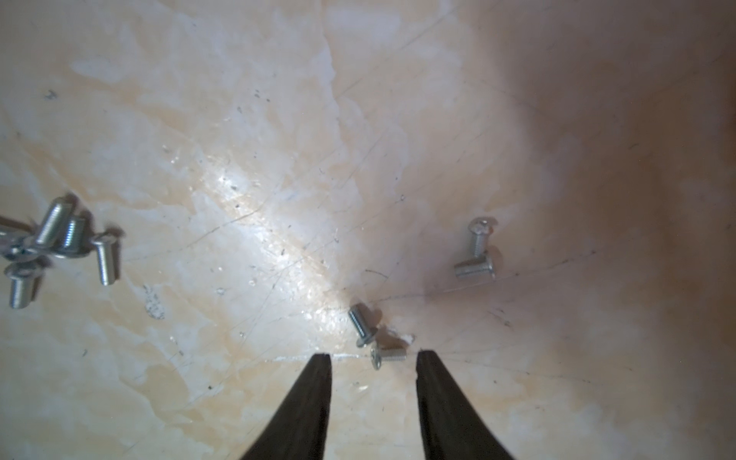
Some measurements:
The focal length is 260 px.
Input: how far ahead along the gripper direction is the short screw at column 103, row 240
Measure in millimeters.
Output: 30 millimetres or so.
Input: How far do I shift left or right to line up with the short screw at column 103, row 240 (millimeters)?
Output: From here, 112 millimetres to the left.
Input: For the tool to point directly at the short screw at column 103, row 240, does it move up or down in the camera picture?
Output: The answer is up.
